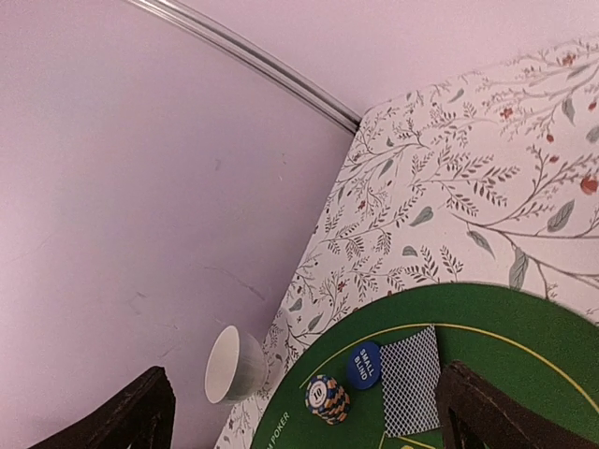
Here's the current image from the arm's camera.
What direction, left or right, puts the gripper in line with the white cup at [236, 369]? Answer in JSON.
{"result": "left"}
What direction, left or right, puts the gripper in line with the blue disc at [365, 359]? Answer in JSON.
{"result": "right"}
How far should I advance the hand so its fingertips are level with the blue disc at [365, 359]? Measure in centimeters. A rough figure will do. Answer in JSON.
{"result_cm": 14}
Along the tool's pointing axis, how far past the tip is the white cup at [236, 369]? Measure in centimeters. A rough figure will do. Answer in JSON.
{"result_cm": 19}
